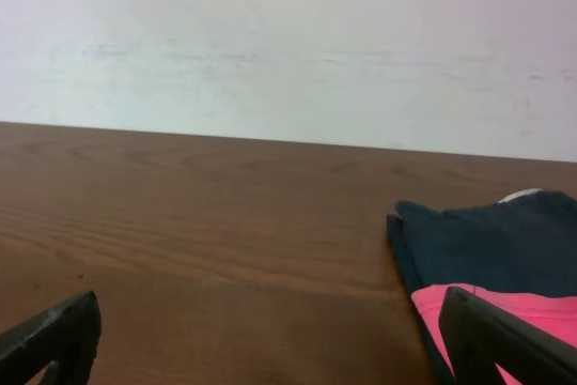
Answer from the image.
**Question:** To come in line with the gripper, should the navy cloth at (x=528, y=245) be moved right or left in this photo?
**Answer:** left

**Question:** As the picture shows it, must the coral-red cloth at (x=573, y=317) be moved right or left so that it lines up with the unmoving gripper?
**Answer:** left

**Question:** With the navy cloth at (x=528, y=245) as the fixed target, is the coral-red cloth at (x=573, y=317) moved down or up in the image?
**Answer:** up

